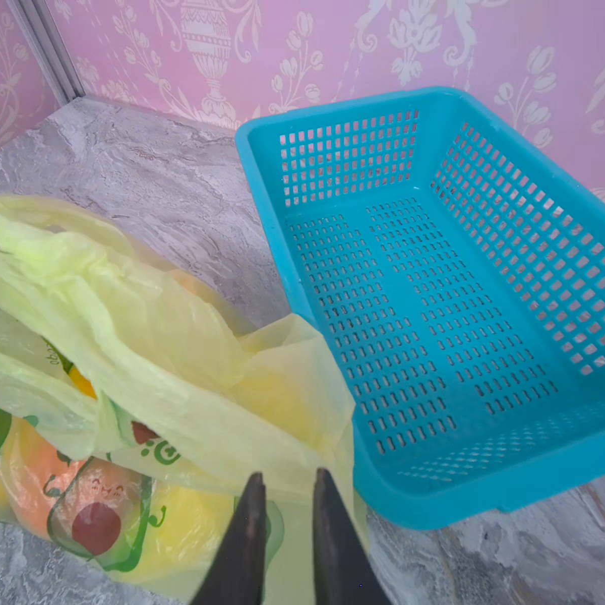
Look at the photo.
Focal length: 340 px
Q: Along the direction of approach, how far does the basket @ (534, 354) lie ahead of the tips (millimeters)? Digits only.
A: 189
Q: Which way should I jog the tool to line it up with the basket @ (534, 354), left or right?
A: right
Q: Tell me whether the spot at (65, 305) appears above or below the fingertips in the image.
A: above
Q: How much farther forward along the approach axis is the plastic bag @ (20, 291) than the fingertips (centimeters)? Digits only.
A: 5.1
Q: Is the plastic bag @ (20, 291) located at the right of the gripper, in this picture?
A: no
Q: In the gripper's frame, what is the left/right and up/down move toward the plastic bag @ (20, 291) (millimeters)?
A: left by 96, up by 33
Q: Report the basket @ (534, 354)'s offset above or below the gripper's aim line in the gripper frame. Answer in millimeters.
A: down by 97
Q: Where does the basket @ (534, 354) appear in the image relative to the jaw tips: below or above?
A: above
